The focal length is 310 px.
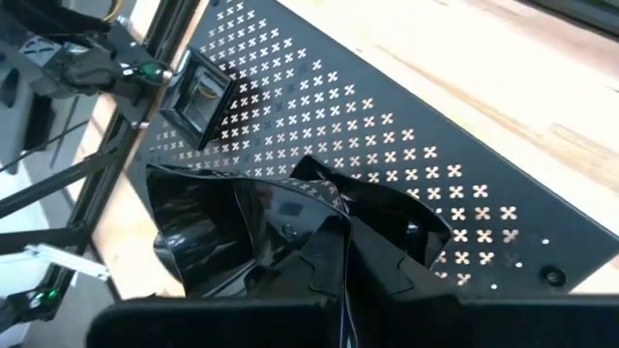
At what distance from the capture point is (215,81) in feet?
0.806

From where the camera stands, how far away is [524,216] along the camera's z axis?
146 millimetres

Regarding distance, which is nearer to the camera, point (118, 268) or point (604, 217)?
point (604, 217)

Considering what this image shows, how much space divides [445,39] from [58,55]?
0.526 m

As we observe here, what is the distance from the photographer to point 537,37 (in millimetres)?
271

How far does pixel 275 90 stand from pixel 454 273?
16.6 centimetres

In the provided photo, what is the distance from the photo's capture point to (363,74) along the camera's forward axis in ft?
0.631

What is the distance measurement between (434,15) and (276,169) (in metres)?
0.238

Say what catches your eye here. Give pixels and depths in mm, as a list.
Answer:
- glossy black mini shaped plate (227, 232): 138 mm

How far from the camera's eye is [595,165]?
248 mm

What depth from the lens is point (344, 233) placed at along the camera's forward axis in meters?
0.090

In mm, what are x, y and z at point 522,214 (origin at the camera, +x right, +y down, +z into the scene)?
(97, 19, 146)

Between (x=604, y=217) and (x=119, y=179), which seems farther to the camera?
(x=119, y=179)

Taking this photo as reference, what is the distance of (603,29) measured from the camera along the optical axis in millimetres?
246

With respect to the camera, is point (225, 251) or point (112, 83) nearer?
point (225, 251)

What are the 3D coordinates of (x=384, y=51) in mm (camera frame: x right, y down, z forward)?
(76, -136, 347)

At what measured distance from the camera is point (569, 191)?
0.840 ft
